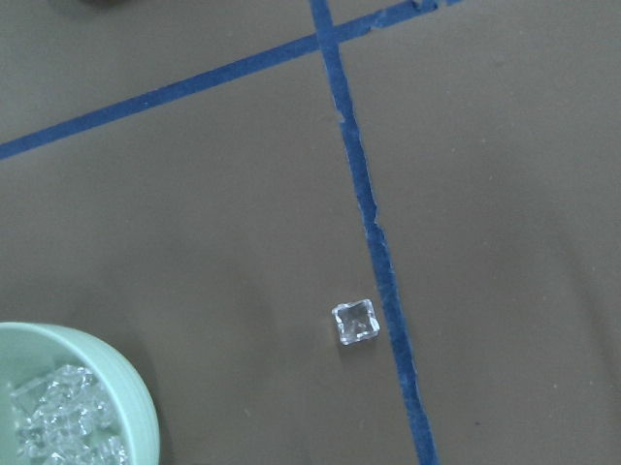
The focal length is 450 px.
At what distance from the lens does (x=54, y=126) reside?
0.287 m

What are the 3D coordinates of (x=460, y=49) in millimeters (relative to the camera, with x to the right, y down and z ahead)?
(76, -93, 229)

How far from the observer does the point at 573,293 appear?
21.4 cm

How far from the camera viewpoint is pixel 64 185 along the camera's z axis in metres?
0.284

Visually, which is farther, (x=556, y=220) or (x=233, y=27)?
(x=233, y=27)

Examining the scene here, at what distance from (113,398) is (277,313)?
0.293ft

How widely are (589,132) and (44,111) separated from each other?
31.7cm

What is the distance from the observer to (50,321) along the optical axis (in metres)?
0.284

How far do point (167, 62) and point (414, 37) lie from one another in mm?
145

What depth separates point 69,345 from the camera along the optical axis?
0.212m

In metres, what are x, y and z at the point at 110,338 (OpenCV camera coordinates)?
(-0.123, 0.066, 0.273)

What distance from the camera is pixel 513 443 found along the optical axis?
217 mm

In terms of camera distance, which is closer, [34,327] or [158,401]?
[34,327]

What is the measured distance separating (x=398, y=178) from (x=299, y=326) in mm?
96

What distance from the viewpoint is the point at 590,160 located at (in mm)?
214

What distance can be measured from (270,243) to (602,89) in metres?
0.182

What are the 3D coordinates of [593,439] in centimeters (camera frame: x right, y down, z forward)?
(13.2, 9.8, 20.9)

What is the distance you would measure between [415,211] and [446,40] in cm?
9.0

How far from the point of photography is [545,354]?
0.216m

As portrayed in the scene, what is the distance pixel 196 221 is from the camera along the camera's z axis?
26.2 cm

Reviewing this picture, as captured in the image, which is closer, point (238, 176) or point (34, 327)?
point (34, 327)
